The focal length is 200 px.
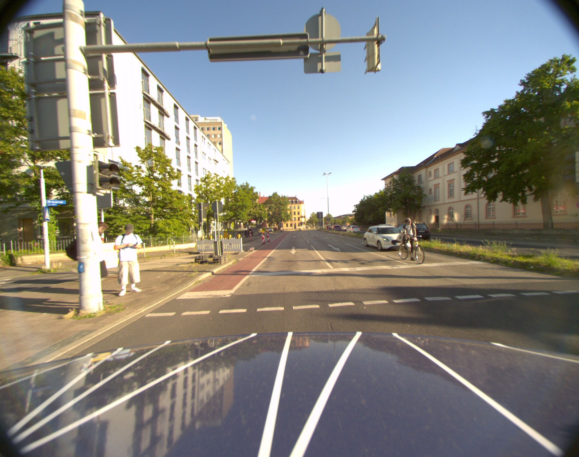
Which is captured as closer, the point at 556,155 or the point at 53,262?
the point at 53,262

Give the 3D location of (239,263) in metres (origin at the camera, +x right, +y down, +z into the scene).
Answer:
(-2.65, 1.71, 10.50)

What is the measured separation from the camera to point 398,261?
890 centimetres

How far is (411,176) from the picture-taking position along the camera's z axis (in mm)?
41017

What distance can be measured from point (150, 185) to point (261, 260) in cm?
1042

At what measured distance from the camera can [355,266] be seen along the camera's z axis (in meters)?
8.35

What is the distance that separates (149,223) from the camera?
1582 centimetres

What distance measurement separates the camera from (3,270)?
10.4 m

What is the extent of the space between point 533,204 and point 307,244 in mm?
26061

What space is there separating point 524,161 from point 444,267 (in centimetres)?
2274

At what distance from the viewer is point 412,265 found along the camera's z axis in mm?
8071

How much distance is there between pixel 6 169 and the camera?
409 inches

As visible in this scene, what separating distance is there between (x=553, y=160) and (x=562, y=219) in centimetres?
874

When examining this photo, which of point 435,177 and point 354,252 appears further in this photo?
point 435,177

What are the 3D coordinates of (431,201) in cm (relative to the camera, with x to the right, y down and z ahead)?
(2773, -579, 3995)

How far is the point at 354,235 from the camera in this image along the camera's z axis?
26.1 meters

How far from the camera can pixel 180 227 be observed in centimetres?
1872

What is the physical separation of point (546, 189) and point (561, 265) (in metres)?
20.1

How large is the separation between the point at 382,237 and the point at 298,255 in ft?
17.0

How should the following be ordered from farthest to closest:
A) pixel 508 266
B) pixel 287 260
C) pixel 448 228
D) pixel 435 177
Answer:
1. pixel 435 177
2. pixel 448 228
3. pixel 287 260
4. pixel 508 266

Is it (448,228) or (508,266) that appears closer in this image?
(508,266)

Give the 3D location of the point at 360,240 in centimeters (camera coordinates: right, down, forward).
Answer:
(704, 99, 2047)

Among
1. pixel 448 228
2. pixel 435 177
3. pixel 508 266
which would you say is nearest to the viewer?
pixel 508 266
